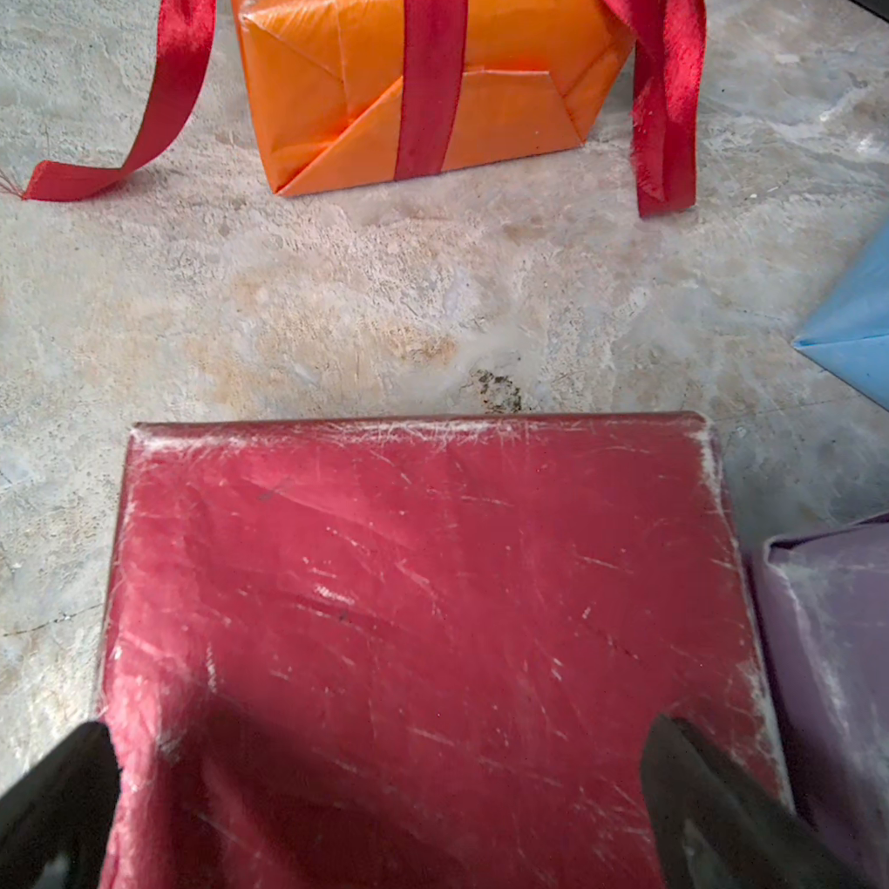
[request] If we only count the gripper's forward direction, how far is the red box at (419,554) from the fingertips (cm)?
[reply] around 3.4 cm
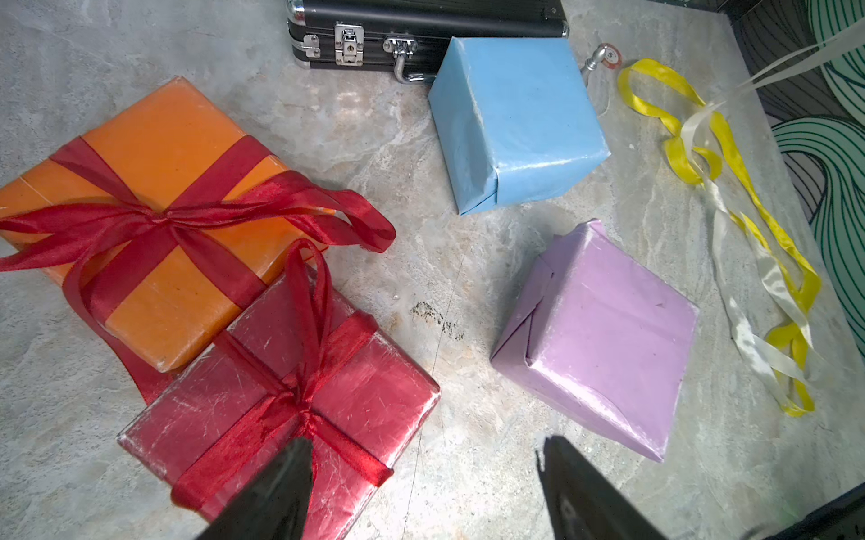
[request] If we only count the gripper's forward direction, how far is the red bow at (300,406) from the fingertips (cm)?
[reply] around 6.2 cm
